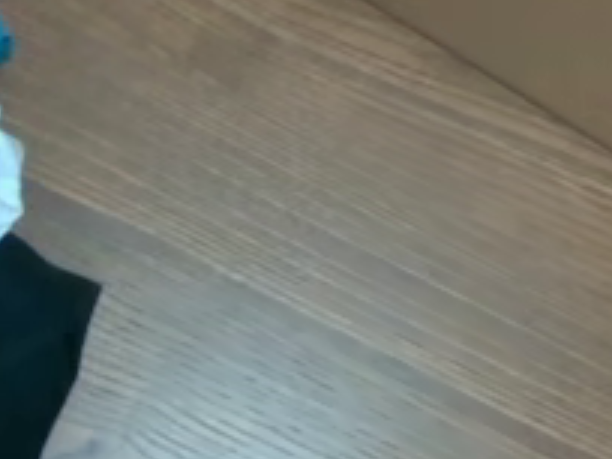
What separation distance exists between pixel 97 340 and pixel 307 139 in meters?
0.14

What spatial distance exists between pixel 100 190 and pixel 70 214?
0.057 ft

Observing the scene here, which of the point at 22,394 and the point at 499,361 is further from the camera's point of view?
the point at 499,361

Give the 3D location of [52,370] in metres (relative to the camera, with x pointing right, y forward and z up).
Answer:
(-0.101, 0.390, -0.056)

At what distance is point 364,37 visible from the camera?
0.50 meters

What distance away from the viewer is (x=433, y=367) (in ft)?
1.55

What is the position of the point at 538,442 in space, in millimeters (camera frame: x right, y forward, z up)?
(117, 482, -107)

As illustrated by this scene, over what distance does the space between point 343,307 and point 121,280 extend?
4.14 inches

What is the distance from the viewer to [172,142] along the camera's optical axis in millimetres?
453

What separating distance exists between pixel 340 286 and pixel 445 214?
0.233 ft

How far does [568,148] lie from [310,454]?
0.733ft

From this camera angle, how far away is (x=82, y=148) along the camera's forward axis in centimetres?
43.8

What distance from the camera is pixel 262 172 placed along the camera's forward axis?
465 mm

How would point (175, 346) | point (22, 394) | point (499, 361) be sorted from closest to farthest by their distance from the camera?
1. point (22, 394)
2. point (175, 346)
3. point (499, 361)

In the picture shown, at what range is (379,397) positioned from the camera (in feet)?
1.50

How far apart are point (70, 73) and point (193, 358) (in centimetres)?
14.0

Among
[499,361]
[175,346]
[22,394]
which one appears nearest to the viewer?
[22,394]

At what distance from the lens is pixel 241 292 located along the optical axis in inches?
17.59

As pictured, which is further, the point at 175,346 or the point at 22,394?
the point at 175,346

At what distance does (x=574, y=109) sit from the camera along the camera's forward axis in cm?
51.8

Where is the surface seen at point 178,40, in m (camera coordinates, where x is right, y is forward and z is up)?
(-0.060, 0.466, 0.089)

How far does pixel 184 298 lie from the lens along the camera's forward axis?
1.434 ft
